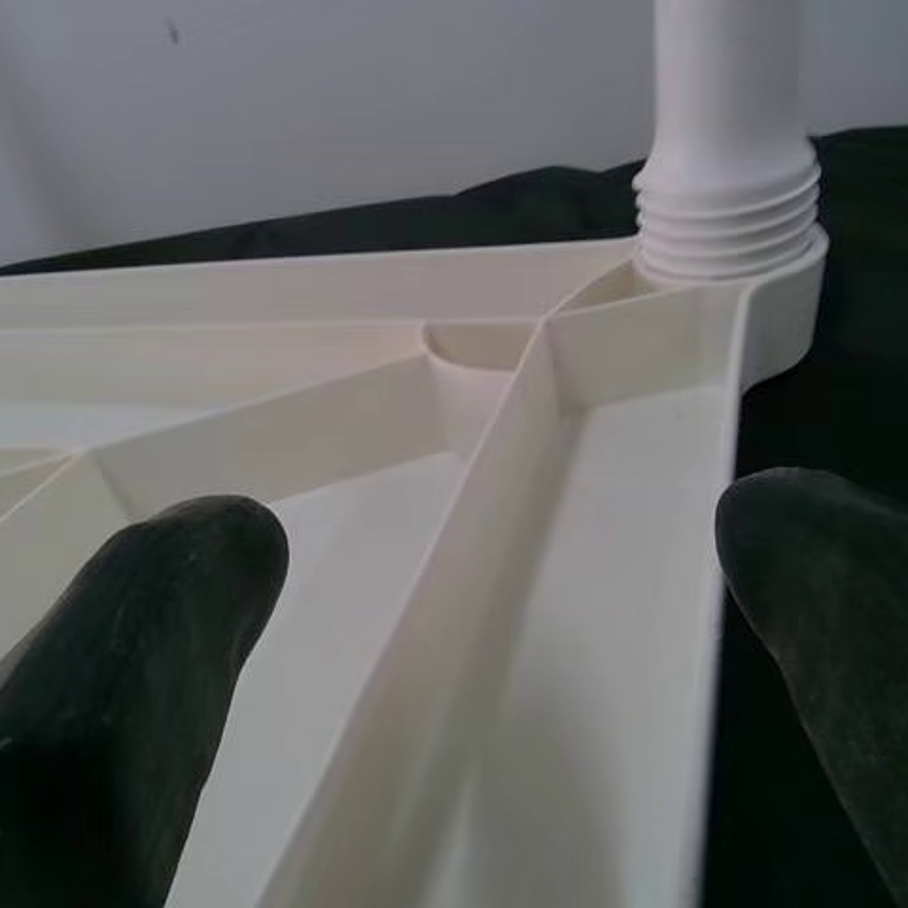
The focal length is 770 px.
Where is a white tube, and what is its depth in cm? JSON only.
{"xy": [727, 184], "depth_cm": 22.0}
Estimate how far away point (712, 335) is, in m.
0.233
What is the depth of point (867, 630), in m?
0.071
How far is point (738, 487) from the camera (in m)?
0.097
